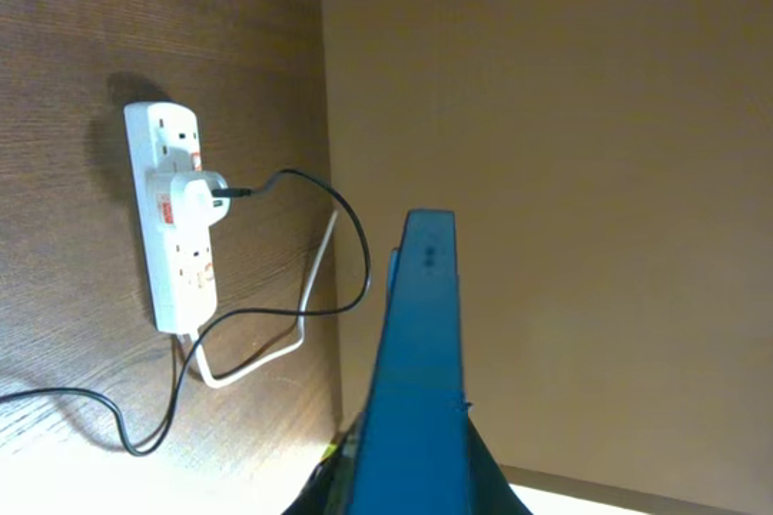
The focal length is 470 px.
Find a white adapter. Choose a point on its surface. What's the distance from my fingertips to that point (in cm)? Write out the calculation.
Where the fingertips would meet: at (418, 422), depth ≈ 9.5 cm
White adapter: at (179, 206), depth ≈ 37.2 cm
Ahead = object depth - fingertip depth = 37.2 - 9.5 = 27.7 cm
Right of the fingertips ≈ -19.5 cm
Down from the fingertips ≈ -7.6 cm
Straight-line distance = sqrt(ahead^2 + right^2 + down^2) = sqrt(27.7^2 + (-19.5)^2 + (-7.6)^2) = 34.7 cm
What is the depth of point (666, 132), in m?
0.643
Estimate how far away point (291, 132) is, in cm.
65.1
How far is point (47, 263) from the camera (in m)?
0.323
